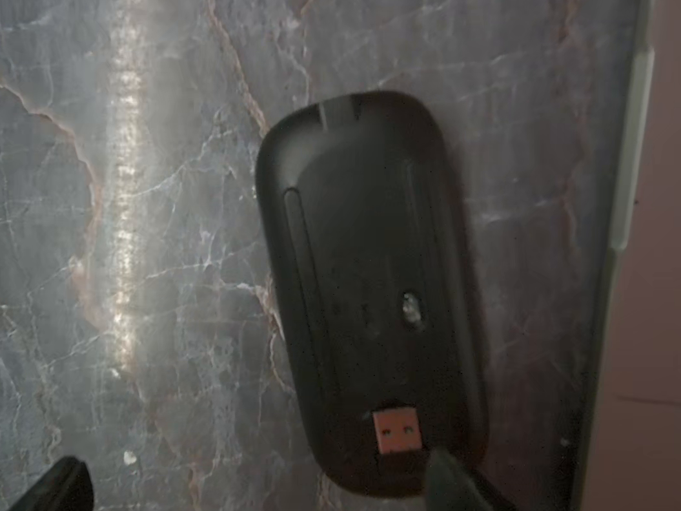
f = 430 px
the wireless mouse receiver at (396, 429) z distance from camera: 5 in
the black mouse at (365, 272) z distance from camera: 5 in
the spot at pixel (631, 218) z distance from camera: 6 in
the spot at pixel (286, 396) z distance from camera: 6 in
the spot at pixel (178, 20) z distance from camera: 5 in
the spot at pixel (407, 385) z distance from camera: 5 in
